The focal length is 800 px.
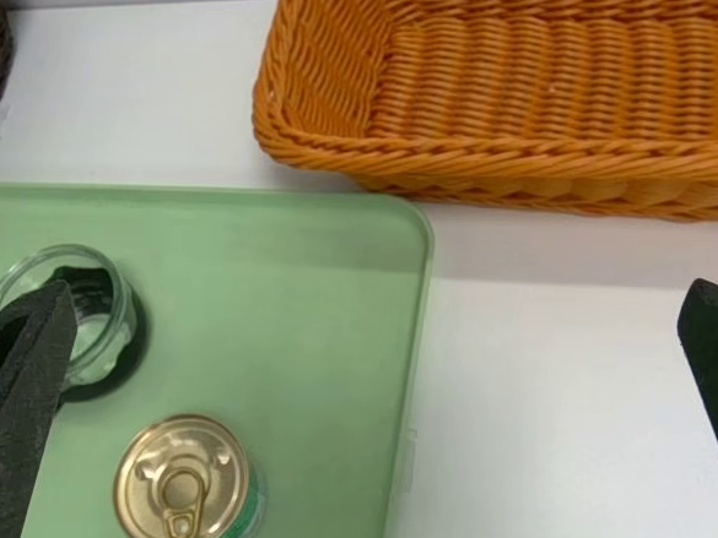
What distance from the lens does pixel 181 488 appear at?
0.351 m

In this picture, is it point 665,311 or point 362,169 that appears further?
point 665,311

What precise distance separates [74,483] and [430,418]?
18.6 cm

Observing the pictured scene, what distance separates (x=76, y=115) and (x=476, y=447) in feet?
1.149

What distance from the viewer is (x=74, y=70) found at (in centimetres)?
56.3

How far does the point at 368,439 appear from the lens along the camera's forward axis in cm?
38.4

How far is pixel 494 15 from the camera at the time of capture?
50.1 cm

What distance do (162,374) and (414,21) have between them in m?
0.267

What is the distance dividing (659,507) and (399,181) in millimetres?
202

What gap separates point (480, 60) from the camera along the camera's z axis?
0.484 m

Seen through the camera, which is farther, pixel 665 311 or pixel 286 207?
pixel 286 207

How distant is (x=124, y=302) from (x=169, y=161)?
0.135 metres

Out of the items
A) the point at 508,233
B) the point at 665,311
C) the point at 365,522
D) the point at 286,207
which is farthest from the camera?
the point at 286,207

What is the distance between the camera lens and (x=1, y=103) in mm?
560

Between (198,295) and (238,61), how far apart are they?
0.177 m

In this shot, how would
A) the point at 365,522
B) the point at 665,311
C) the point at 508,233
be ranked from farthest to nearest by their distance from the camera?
the point at 508,233 > the point at 665,311 > the point at 365,522

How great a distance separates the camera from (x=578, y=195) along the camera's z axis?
1.353 feet

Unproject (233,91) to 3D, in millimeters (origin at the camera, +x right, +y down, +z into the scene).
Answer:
(-81, -114, 520)

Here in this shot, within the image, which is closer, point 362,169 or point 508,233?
point 362,169

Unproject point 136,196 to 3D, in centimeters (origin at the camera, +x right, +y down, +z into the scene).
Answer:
(-13.5, -4.4, 48.1)

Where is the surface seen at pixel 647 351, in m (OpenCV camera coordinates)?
(0.137, 0.040, 0.386)

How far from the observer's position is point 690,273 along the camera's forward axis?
40.3 cm

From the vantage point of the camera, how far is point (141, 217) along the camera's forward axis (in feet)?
1.566
